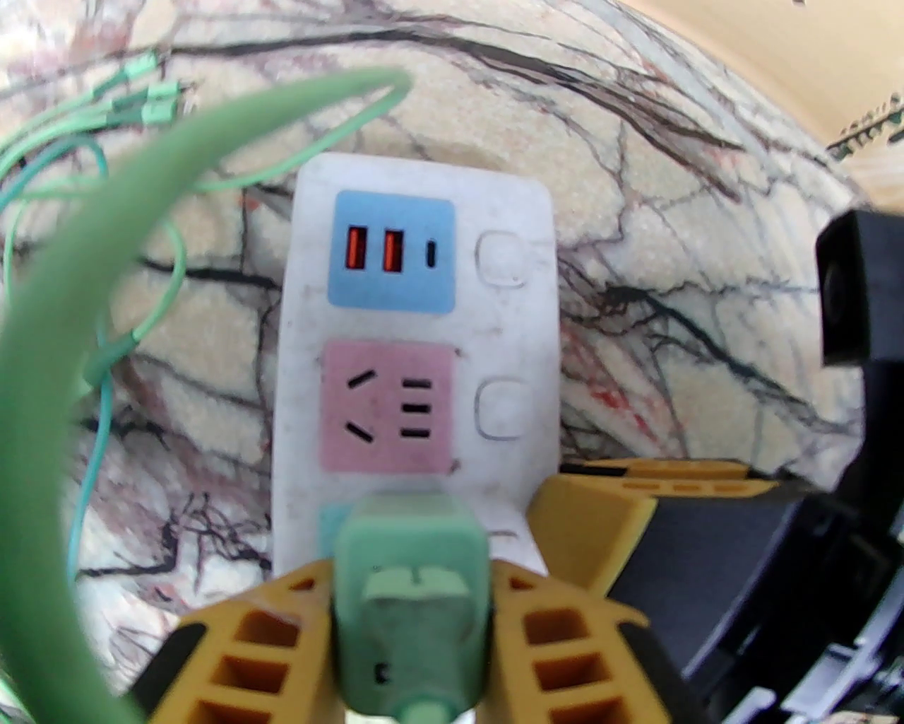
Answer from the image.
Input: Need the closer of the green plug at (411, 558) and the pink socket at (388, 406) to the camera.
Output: green plug
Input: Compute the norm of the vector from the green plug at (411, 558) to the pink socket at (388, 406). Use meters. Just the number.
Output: 0.050
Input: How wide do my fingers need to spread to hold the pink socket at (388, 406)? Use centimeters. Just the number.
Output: 3.3
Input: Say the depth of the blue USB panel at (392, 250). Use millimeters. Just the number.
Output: 125
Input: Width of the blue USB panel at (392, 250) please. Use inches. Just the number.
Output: 1.3
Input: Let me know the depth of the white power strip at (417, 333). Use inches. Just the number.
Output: 4.9
